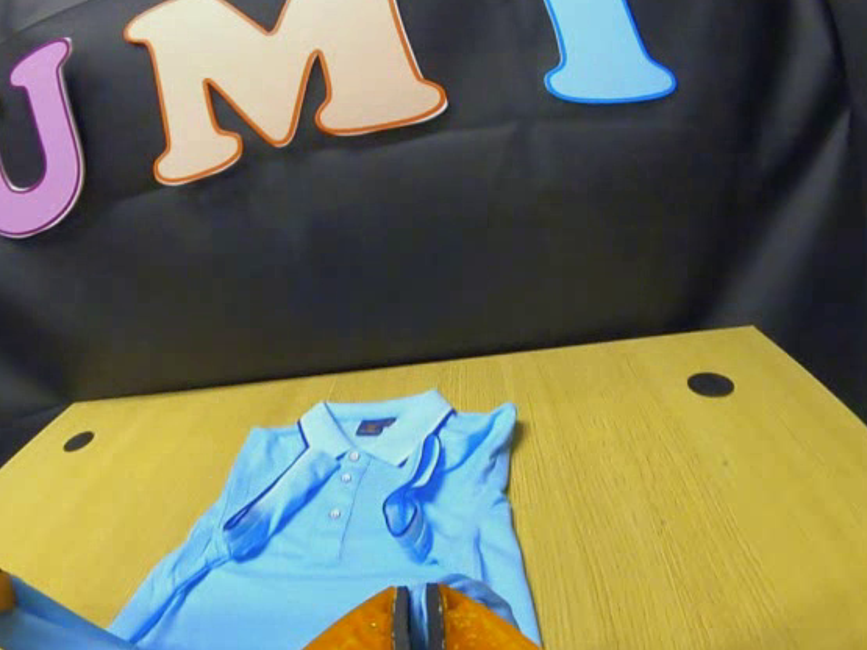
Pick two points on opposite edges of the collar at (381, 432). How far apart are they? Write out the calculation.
Physical size: about 14.8 cm
Edges: (305, 440), (440, 426)
Size in pixels = sqrt((440 - 305)^2 + (440 - 426)^2) = 136 px
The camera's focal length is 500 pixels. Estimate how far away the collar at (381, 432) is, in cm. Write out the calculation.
Distance from the camera = focal length * physical size / size in pixels = 500 * 14.8 / 136 = 54.4 cm
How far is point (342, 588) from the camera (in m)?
0.347
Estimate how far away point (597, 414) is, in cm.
49.8
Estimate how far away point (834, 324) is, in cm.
60.8
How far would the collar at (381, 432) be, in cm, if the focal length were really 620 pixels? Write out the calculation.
Distance from the camera = focal length * physical size / size in pixels = 620 * 14.8 / 136 = 67.5 cm
